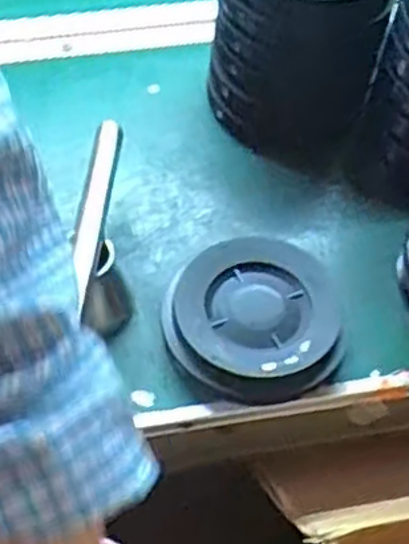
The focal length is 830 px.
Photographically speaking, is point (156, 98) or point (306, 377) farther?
point (156, 98)

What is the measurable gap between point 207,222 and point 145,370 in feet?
0.43

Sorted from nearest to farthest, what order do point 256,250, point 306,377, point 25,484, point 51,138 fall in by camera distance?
point 25,484 < point 306,377 < point 256,250 < point 51,138

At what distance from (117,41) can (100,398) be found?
525mm

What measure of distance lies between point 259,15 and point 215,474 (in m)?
0.36

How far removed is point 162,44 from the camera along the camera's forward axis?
2.328 ft

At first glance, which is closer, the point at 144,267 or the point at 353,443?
the point at 144,267

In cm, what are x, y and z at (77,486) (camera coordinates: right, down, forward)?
(-3.4, 5.7, 21.3)

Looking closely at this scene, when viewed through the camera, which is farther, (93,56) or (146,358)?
(93,56)

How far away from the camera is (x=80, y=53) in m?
0.70

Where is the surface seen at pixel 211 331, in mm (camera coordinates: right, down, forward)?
(5, 39, 535)

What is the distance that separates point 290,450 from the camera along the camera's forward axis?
2.202 feet

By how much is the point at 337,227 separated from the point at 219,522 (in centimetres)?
27.0

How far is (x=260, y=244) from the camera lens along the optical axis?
57.8 centimetres

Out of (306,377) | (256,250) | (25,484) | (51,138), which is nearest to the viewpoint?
(25,484)

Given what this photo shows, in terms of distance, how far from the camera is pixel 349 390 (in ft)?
1.77

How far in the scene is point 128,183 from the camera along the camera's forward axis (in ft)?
2.05

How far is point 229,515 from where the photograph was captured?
695 millimetres

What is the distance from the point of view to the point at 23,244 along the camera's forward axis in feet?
0.79

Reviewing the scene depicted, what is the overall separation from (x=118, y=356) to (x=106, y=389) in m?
0.31

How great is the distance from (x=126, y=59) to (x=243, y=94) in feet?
0.35

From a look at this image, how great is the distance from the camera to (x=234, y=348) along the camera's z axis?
0.53 metres

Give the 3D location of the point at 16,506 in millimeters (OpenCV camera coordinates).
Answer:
(-48, 60, 203)
